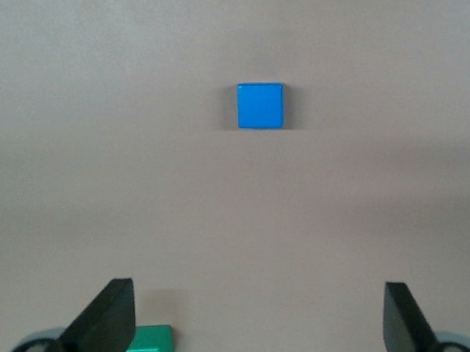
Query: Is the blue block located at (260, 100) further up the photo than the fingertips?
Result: Yes.
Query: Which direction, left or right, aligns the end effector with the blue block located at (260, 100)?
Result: Pretty sure it's left.
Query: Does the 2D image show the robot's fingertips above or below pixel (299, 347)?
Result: In the 2D image, the robot's fingertips are above pixel (299, 347).
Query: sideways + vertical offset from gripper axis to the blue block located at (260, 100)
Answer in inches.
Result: Go 0.8 inches to the left and 2.6 inches up.
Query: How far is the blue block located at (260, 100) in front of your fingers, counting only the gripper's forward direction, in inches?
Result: About 12.6 inches.
